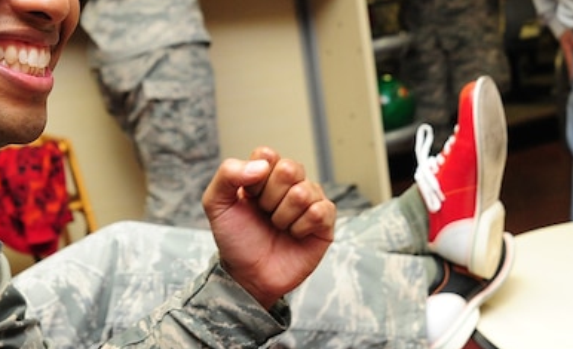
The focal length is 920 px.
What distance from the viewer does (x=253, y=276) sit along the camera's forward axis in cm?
90

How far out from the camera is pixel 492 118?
1315mm

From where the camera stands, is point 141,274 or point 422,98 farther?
point 422,98

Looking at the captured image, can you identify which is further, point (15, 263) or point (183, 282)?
point (15, 263)

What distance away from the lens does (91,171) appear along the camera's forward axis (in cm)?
319

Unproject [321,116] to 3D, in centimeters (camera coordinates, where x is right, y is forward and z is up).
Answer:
(13, 364, 23)

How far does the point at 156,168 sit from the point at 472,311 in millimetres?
1758

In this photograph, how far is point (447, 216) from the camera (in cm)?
129

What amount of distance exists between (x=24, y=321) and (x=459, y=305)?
0.56 meters

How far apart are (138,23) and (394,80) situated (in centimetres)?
167

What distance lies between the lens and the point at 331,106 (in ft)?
11.8

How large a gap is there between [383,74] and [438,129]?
342mm

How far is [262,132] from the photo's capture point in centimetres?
355

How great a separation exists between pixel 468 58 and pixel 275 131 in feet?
3.37

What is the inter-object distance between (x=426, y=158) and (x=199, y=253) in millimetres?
377

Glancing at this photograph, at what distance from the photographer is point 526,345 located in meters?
1.13

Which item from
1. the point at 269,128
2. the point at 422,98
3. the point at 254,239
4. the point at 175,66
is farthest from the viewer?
the point at 422,98

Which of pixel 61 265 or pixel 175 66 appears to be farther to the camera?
pixel 175 66

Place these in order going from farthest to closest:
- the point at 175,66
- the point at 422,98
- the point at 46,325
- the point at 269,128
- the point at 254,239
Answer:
the point at 422,98
the point at 269,128
the point at 175,66
the point at 46,325
the point at 254,239

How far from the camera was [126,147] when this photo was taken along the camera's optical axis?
10.6ft

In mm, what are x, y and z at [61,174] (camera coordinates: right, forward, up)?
(-670, 2697, -2)

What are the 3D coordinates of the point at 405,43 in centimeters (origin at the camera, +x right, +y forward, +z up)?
(54, 421, 59)

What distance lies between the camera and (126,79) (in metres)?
2.71
